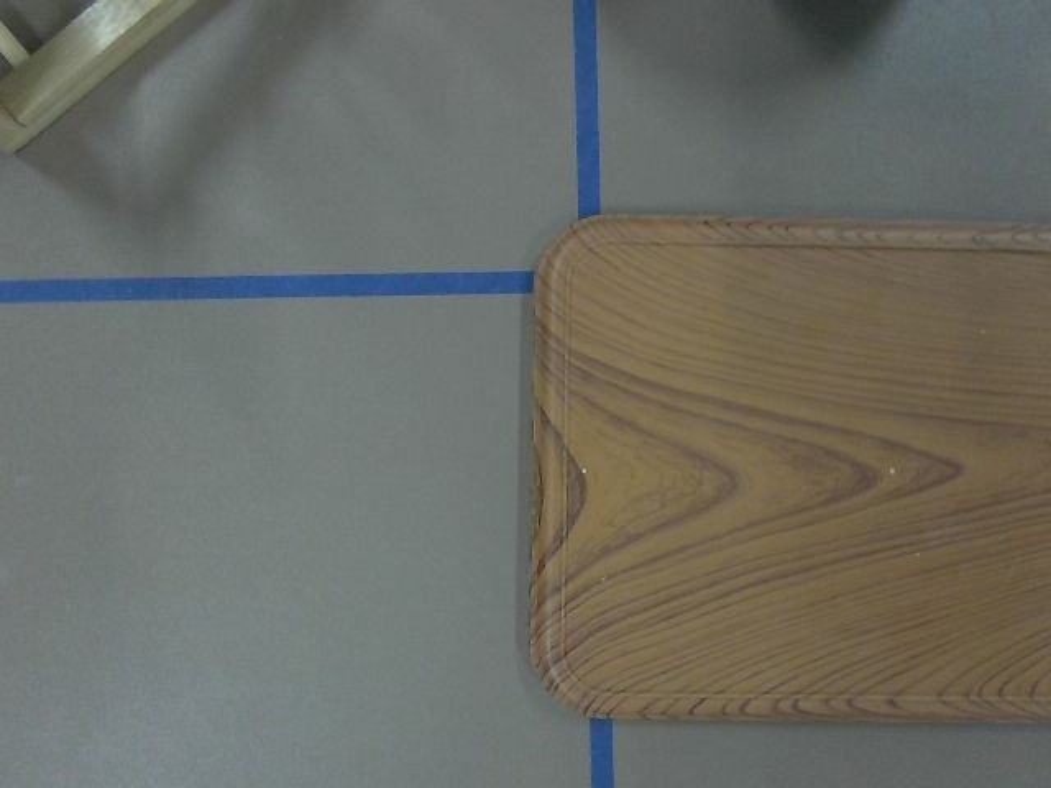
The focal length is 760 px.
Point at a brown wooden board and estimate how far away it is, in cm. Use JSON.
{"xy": [790, 475], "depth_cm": 32.2}
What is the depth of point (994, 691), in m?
0.32
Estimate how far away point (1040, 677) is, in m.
0.32
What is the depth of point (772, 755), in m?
0.33
